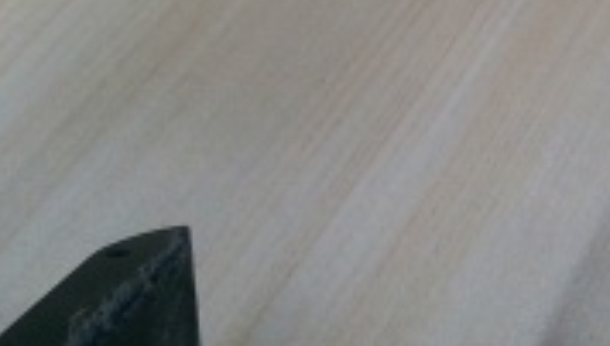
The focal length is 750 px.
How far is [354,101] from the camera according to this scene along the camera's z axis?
0.453ft

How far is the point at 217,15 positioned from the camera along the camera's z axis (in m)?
0.145

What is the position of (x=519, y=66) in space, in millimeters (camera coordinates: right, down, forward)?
(42, -21, 144)

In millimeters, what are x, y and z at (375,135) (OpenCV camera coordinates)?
(13, -7, 135)

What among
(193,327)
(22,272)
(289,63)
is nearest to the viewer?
(193,327)

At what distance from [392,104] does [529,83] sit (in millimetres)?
28

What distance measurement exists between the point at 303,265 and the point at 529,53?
6.4 cm

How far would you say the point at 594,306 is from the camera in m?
0.121

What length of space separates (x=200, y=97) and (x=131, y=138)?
14 millimetres

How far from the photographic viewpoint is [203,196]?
12.8 cm

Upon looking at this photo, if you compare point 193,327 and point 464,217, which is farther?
point 464,217

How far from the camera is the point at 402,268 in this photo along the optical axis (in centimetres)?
12.3

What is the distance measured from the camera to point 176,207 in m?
0.127

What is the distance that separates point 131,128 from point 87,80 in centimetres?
1.2

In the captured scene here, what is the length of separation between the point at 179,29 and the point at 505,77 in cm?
6.2

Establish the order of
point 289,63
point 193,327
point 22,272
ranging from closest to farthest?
point 193,327 < point 22,272 < point 289,63

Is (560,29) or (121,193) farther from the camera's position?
(560,29)

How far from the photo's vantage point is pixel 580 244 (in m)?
0.126

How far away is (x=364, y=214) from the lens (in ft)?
0.418

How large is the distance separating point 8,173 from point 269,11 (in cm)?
5.4

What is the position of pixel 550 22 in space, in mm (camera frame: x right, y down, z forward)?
(50, -31, 149)

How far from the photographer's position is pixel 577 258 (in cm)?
12.5

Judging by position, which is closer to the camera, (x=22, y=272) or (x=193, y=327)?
(x=193, y=327)
